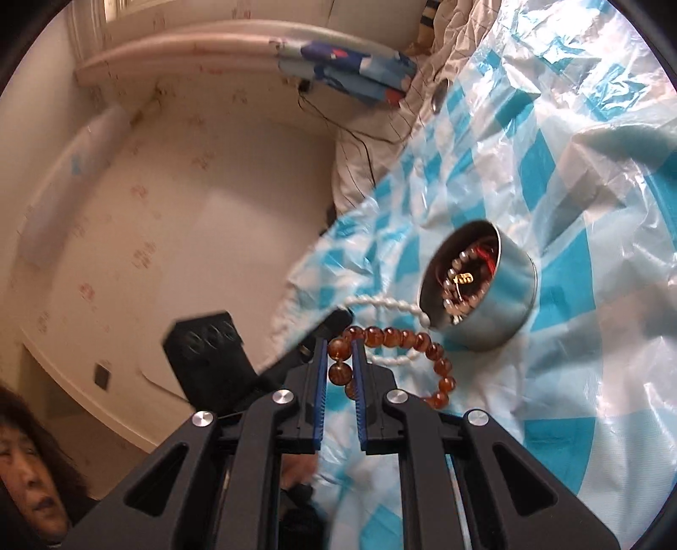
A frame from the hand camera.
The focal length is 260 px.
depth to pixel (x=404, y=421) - 7.0 cm
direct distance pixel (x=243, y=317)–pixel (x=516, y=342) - 87.2 cm
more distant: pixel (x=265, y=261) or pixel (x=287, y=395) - Pixel (x=265, y=261)
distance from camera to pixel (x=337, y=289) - 59.1 cm
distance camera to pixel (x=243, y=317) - 87.9 cm
